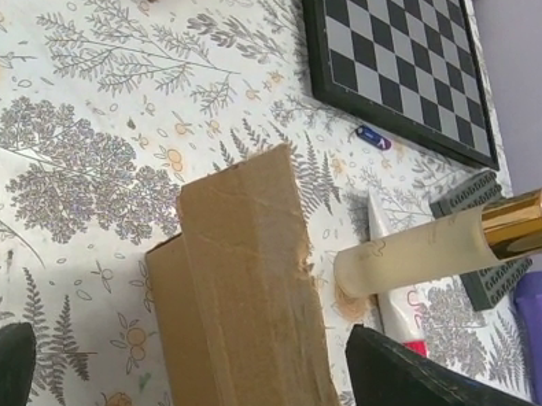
Tell me the distance from the camera to the gold cap. [inches]
Answer: about 13.1 inches
find the forward offset of the bottle at (x=483, y=236) from the fingertips along the tool axis
[inches]
Answer: about 6.4 inches
I'm aiming for the gold cap: left or right from here?
Answer: right
